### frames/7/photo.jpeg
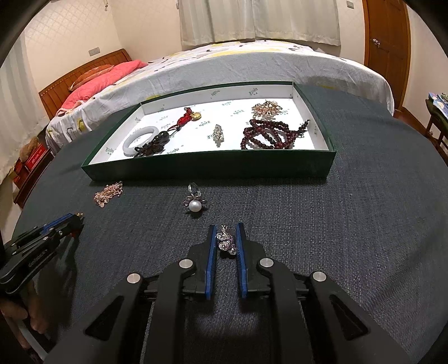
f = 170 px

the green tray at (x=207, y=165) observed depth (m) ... 0.161
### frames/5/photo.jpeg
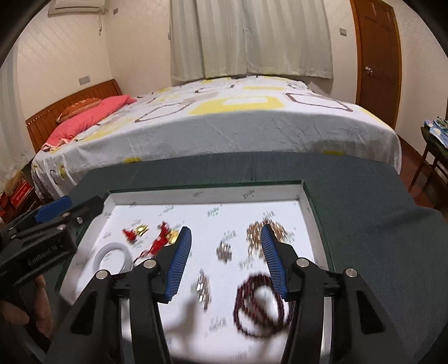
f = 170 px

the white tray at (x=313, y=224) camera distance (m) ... 0.180
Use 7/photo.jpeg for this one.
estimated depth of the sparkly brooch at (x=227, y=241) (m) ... 0.123
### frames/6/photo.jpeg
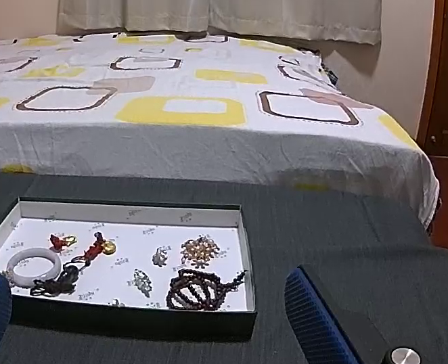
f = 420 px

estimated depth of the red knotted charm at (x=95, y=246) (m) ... 0.512
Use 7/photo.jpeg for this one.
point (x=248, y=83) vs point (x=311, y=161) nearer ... point (x=311, y=161)
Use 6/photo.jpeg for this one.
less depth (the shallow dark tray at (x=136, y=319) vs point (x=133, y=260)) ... shallow dark tray at (x=136, y=319)
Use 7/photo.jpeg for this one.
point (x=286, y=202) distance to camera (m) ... 0.144
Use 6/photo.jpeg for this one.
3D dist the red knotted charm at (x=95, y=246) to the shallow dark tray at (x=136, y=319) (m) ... 0.156
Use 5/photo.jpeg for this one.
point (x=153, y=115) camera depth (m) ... 0.551
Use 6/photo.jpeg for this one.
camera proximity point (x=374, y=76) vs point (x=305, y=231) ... point (x=305, y=231)
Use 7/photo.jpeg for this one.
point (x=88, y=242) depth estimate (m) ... 0.147
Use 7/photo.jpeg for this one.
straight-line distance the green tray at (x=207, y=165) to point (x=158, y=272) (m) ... 0.105
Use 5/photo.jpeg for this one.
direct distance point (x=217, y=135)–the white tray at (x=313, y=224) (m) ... 0.308
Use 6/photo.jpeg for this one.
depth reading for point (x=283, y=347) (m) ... 0.396
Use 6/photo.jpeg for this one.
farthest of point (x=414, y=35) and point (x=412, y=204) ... point (x=414, y=35)
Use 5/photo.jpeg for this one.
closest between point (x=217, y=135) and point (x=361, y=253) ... point (x=361, y=253)
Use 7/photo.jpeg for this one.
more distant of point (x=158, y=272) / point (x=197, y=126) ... point (x=197, y=126)
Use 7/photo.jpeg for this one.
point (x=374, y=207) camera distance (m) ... 0.120
